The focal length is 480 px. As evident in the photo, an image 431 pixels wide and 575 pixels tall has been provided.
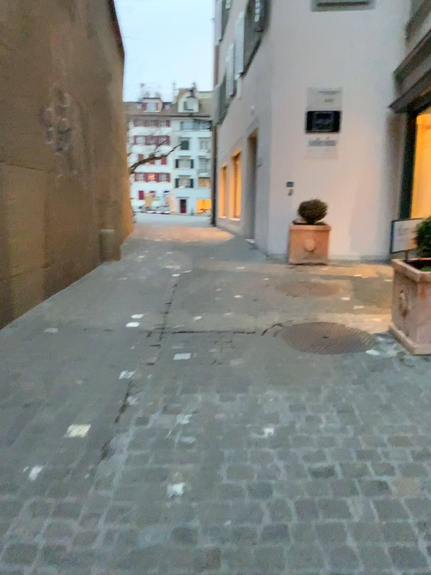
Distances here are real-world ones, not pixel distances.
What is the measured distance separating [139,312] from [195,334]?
2.49ft

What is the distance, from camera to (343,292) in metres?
4.77

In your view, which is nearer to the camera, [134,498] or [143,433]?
[134,498]

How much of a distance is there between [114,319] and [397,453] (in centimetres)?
245

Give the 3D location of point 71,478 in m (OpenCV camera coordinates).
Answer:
(-0.57, 0.78, 1.89)

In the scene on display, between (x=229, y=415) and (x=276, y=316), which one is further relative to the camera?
(x=276, y=316)

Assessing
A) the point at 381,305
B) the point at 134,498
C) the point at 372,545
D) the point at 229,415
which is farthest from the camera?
the point at 381,305

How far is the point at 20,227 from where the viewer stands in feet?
12.5

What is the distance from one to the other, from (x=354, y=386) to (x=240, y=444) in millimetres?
881

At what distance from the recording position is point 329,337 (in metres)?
3.45

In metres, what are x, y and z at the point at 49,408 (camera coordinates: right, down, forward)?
(-0.83, 0.64, 2.40)

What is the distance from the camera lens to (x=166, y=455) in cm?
204

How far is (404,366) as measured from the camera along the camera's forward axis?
2887 millimetres

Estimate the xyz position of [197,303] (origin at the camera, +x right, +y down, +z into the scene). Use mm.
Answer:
(-155, 201, 4332)

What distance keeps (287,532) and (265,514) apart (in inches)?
4.5

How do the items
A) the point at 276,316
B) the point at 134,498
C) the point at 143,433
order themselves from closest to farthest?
the point at 134,498 < the point at 143,433 < the point at 276,316

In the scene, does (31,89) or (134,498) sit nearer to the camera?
(134,498)

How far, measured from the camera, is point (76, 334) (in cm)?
342

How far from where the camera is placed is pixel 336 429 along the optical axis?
2217mm

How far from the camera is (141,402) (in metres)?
2.52

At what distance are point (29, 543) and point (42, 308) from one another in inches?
106

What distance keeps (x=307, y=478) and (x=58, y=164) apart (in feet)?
12.5

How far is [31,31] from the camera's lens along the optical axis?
408 centimetres
